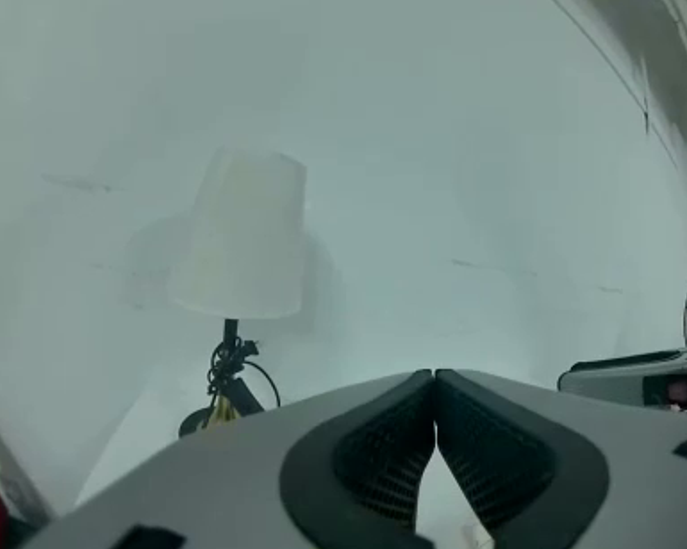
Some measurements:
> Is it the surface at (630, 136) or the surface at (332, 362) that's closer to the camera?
surface at (332, 362)
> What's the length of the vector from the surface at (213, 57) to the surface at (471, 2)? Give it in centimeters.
65.2
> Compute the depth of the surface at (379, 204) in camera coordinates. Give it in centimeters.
47.6
